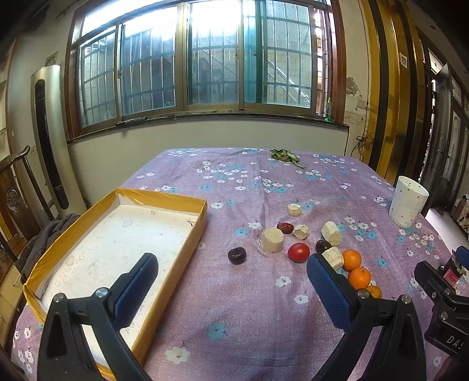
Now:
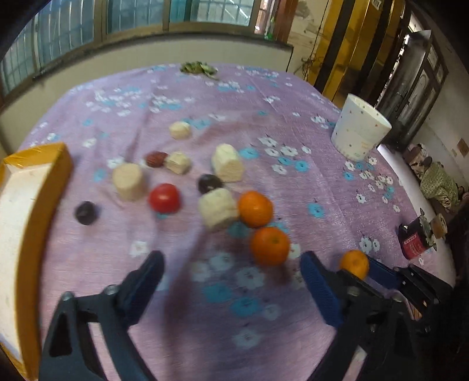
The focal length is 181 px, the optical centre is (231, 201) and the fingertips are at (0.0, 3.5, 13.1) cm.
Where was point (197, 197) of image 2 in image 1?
[317, 253]
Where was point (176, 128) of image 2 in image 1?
[293, 208]
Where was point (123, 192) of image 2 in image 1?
[271, 246]
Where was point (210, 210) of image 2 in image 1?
[331, 258]
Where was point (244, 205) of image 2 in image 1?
[345, 257]
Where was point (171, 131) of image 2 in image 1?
[289, 209]
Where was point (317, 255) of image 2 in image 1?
[384, 288]
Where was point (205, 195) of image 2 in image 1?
[326, 251]
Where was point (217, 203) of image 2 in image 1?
[334, 255]
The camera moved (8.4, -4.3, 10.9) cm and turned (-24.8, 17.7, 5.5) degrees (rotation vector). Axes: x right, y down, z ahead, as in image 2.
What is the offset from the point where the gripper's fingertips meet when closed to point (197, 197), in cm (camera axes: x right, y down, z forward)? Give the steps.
Match in image 1: (317, 253)
Lens distortion: too large to triangulate
Estimated depth ~ 18.5 cm
Right of the camera = (x - centre x) * depth / focal length = (197 - 231) * 18.5 / 181 = -3.5 cm
Down from the camera = (y - centre y) * depth / focal length = (197 - 201) * 18.5 / 181 = -0.4 cm
From the fingertips = (right, down, depth) - fingertips = (-3.5, -0.4, 18.5) - (0.0, 3.5, 13.1) = (-3.5, -3.9, 5.4) cm
Between the fingers? no
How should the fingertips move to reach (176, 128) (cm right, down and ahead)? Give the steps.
Match in image 1: (293, 208)
Lens distortion: too large to triangulate
Estimated depth ~ 22.6 cm
Right of the camera ~ -7.6 cm
Down from the camera ~ -10.2 cm
From the fingertips = (right, down, depth) - fingertips = (-7.6, -10.2, 22.6) - (0.0, 3.5, 13.1) = (-7.6, -13.7, 9.5) cm
Between the fingers? no
